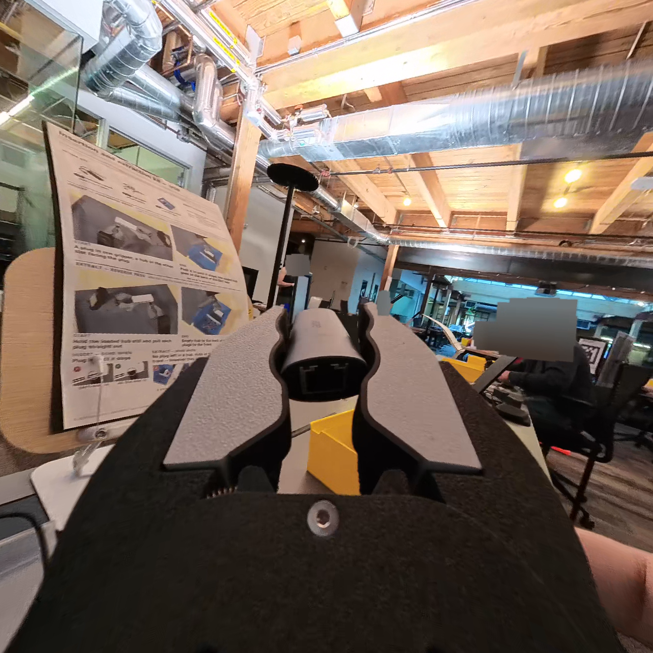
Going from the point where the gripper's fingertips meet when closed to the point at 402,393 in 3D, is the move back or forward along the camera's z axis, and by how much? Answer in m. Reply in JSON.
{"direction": "back", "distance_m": 0.064}

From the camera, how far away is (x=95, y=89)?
2.431m

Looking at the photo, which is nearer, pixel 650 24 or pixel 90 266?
pixel 90 266

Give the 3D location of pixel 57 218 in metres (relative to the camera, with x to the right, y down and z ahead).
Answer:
(-0.327, -0.132, 0.333)

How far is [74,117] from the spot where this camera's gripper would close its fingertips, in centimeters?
285.9

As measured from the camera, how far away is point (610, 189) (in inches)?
155.47

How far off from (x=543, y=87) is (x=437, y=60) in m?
0.739

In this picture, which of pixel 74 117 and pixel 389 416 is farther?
pixel 74 117

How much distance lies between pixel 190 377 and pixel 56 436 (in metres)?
0.355

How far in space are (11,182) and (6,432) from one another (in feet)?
17.945

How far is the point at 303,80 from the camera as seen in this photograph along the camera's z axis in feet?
8.119

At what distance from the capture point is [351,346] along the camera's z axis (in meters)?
0.104

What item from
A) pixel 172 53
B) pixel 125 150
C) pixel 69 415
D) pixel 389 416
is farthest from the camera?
pixel 125 150

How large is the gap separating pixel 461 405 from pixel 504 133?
9.382 ft

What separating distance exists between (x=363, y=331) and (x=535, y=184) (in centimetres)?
566.0

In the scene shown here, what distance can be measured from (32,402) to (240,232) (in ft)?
10.305

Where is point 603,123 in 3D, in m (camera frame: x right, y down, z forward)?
(1.848, -1.355, 1.827)

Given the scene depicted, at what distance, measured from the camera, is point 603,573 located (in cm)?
33.5

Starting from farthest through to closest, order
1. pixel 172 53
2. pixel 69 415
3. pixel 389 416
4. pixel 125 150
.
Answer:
pixel 125 150
pixel 172 53
pixel 69 415
pixel 389 416

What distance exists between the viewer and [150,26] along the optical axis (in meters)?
1.927

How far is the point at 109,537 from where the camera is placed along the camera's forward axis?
0.163 feet

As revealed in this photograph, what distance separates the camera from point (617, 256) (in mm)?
4528

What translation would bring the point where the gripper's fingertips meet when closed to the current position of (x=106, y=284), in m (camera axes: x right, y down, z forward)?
(-0.288, -0.047, 0.216)

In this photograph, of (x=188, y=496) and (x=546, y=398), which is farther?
(x=546, y=398)

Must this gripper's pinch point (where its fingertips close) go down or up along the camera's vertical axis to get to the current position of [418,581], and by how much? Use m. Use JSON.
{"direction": "down", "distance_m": 0.048}

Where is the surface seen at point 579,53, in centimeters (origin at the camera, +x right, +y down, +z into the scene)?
(207.8, -224.0, 224.8)

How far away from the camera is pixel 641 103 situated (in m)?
1.659
